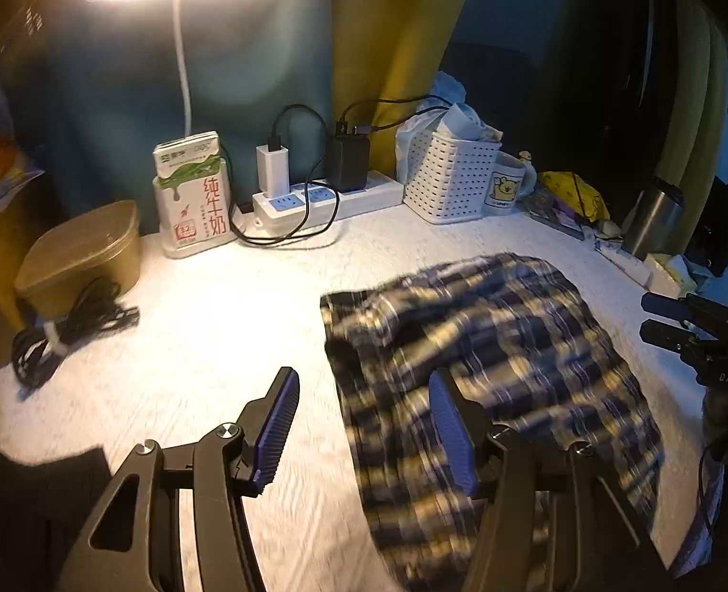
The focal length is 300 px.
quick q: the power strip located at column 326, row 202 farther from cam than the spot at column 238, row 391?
yes
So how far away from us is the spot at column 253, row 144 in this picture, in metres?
Somewhere near 0.281 m.
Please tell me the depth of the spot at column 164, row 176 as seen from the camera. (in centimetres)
That's 20.8 cm.
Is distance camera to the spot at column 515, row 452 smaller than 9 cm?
yes
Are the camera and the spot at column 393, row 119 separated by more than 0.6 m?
no
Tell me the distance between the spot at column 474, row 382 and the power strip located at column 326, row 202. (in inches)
They're about 9.7 in apart.
